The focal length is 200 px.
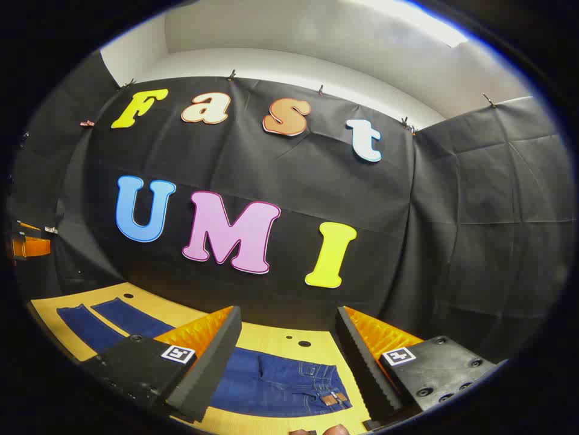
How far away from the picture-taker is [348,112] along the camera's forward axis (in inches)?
32.17

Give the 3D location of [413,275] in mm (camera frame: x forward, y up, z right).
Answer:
(753, -310, 598)

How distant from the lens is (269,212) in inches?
28.52

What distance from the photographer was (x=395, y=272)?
80.4cm

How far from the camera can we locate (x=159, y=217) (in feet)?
2.210

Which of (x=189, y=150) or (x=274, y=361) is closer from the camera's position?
(x=274, y=361)

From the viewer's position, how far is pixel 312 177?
751mm

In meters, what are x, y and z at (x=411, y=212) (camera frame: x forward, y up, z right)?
(0.829, 0.033, 0.607)

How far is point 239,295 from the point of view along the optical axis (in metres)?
0.732

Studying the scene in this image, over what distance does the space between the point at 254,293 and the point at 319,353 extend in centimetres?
38.8

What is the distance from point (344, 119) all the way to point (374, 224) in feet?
1.932

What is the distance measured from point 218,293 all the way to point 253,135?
2.525ft

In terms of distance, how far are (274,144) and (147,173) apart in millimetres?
579

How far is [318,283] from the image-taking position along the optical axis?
0.754m

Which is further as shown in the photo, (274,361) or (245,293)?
(245,293)

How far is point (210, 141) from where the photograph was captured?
71.1 centimetres
